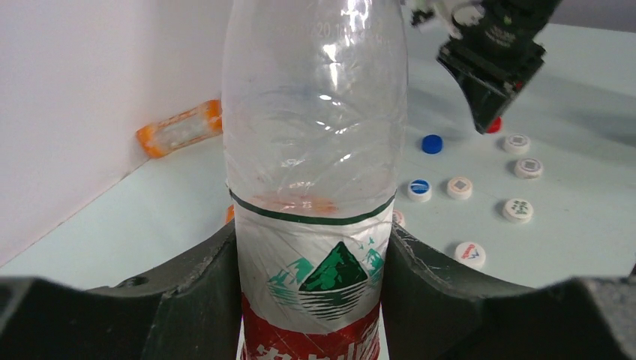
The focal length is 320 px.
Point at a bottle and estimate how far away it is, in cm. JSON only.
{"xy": [195, 125], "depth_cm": 60.0}
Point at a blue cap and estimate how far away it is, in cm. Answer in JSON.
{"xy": [431, 142], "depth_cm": 48.0}
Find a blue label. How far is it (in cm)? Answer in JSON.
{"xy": [420, 187], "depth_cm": 42.5}
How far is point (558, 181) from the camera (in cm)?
39.7
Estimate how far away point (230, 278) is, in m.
0.099
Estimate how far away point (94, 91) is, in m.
0.555
